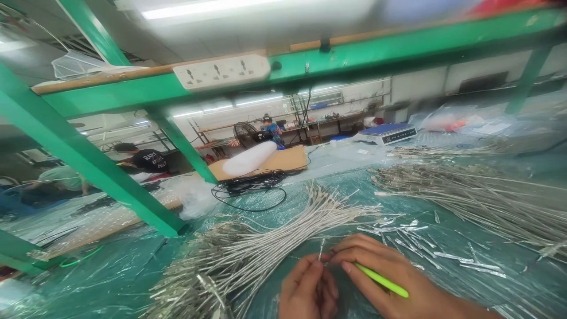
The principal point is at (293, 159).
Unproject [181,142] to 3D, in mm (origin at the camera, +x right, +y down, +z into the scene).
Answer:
(-505, -99, 620)

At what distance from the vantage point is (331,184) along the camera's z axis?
559 millimetres

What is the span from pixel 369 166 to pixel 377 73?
2.085 ft

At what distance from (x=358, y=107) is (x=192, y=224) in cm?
409.9

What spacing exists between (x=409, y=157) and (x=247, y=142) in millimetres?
1203

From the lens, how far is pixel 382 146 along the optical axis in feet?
2.756

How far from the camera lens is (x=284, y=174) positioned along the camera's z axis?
0.716 metres

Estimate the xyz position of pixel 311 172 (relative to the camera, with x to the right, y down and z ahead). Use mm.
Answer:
(89, 90, 698)

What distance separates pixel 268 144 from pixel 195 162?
52.4 centimetres

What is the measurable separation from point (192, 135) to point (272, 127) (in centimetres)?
216.1

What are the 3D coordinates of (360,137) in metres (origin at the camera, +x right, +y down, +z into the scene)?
(0.497, -0.214, 1.027)

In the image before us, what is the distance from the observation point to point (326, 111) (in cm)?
336.1

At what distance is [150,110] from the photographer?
21.51 inches

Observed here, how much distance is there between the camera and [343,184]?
0.545 m

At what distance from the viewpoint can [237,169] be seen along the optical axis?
776 mm

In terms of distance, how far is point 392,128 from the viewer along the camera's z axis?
0.930 m

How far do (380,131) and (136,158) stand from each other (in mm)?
3938

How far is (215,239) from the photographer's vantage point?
381 millimetres
